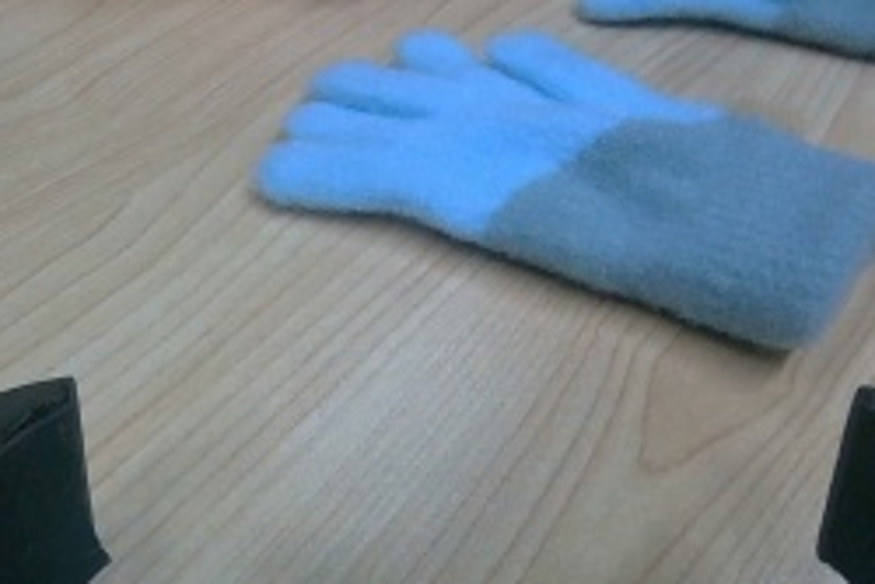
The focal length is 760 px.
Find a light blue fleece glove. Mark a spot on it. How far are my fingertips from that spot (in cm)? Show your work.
Where the fingertips would meet: pixel (449, 435), depth: about 11.4 cm
Light blue fleece glove: pixel (610, 183), depth: about 15.6 cm
Ahead = object depth - fingertip depth = 15.6 - 11.4 = 4.2 cm
Right of the fingertips: about 3.7 cm
Down from the fingertips: about -4.9 cm
Total distance = sqrt(ahead^2 + right^2 + down^2) = sqrt(4.2^2 + 3.7^2 + (-4.9)^2) = 7.4 cm
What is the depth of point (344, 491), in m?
0.129
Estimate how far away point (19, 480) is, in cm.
7.7
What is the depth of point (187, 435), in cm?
13.8
